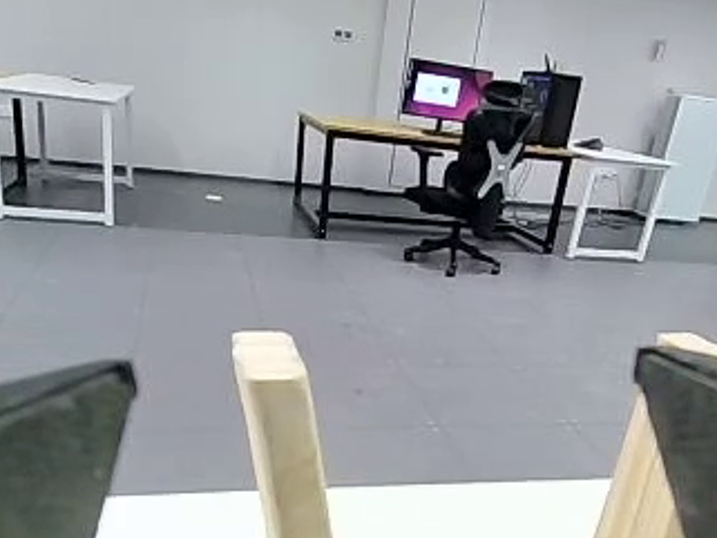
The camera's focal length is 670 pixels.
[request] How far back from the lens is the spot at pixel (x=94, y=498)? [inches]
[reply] 3.3 in
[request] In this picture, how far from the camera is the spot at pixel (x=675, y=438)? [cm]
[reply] 8.4 cm
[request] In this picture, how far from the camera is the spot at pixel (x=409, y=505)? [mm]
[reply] 510 mm
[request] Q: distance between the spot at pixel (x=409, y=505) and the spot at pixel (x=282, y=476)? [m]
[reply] 0.373 m
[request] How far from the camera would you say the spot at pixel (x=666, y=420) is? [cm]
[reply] 8.6 cm
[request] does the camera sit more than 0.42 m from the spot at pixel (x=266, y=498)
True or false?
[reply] False
